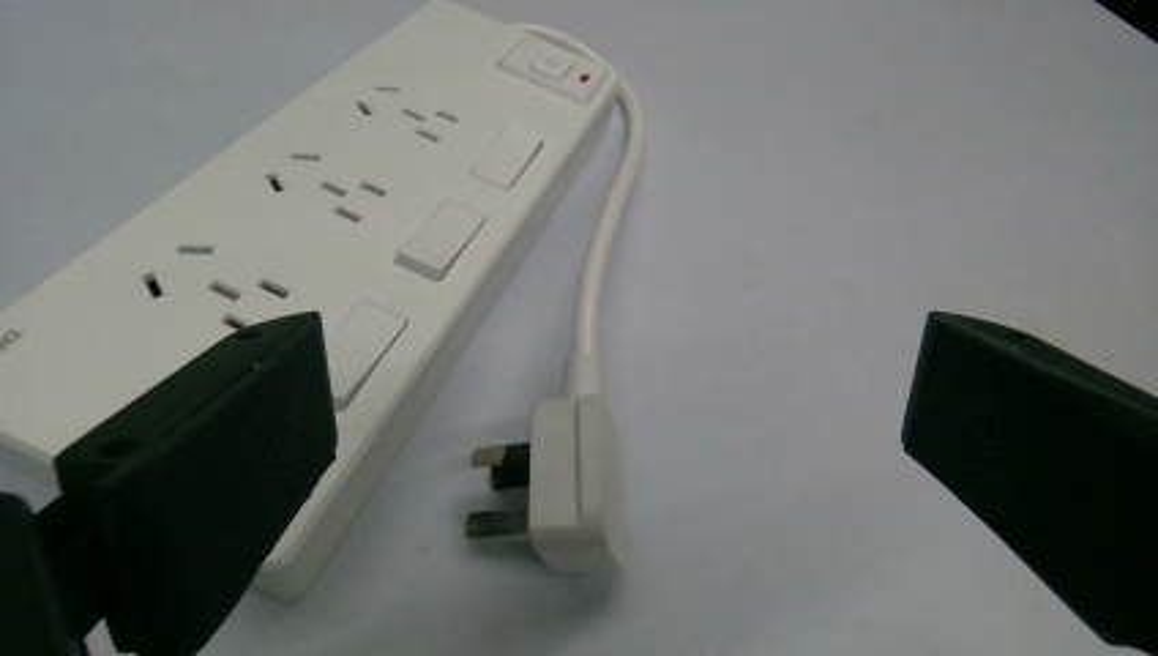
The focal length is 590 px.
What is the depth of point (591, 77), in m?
0.229
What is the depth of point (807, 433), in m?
0.185
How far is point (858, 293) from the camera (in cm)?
22.9
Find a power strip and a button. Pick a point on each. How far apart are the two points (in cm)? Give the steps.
Power strip: at (364, 214), depth ≈ 16.7 cm
Button: at (432, 250), depth ≈ 16.2 cm
Difference in the image plane ≈ 2.3 cm
Depth difference = 16.7 - 16.2 = 0.5 cm
Distance = sqrt(difference in the image plane^2 + depth difference^2) = sqrt(2.3^2 + 0.5^2) = 2.4 cm
